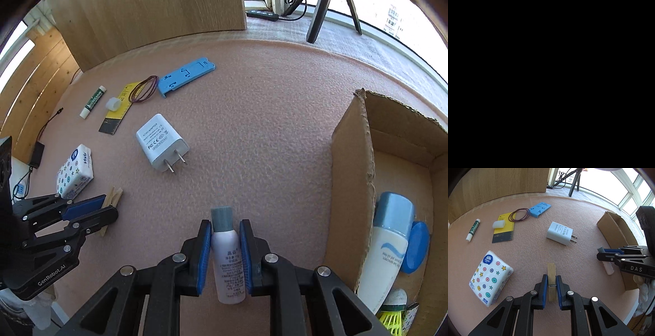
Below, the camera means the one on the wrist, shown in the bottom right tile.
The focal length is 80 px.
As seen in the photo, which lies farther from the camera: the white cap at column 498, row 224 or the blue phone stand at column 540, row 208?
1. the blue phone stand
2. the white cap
1
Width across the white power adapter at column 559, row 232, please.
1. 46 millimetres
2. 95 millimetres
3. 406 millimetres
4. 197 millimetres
1
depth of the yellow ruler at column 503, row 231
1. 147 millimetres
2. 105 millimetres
1
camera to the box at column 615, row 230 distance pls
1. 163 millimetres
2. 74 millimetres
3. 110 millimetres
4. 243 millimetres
1
